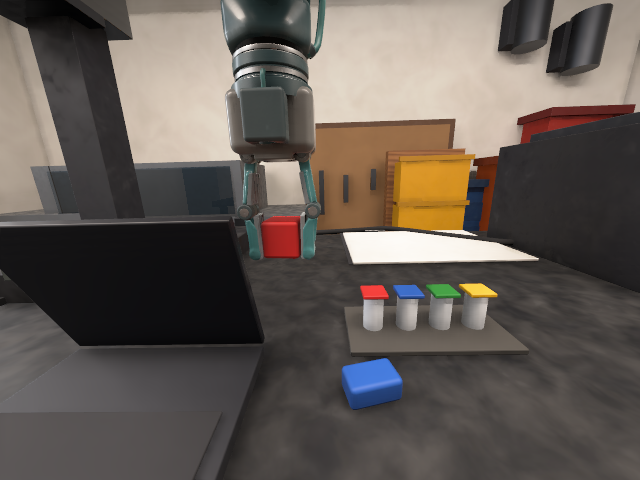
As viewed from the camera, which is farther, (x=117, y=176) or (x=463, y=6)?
(x=463, y=6)

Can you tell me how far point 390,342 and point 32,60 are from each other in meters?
4.144

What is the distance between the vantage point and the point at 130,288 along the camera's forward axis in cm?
24.8

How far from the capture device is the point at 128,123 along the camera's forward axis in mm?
2544

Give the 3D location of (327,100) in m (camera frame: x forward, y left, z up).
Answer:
(2.458, -0.077, 1.436)

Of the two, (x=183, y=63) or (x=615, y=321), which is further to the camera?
(x=183, y=63)

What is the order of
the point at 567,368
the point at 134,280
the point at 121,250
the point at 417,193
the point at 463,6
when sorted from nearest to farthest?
the point at 121,250 → the point at 134,280 → the point at 567,368 → the point at 417,193 → the point at 463,6

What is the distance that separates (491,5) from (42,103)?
180.92 inches

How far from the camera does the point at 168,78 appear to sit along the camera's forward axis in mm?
2432

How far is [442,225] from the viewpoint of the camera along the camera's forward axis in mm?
2147

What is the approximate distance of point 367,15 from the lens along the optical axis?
7.455 ft

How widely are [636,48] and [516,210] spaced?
342.7cm

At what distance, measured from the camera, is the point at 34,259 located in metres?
0.227

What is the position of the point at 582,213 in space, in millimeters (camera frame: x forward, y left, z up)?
(527, -580, 59)

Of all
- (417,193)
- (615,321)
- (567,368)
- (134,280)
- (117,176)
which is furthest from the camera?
(417,193)

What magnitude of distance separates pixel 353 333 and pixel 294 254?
0.169 metres

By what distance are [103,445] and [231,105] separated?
289 mm

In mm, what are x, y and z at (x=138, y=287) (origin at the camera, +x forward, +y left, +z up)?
(247, 188, -49)

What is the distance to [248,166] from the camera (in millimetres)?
222

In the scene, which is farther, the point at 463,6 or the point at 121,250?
the point at 463,6

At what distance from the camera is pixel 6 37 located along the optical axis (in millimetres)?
2320

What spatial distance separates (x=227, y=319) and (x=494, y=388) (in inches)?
11.74

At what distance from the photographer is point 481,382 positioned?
10.18 inches
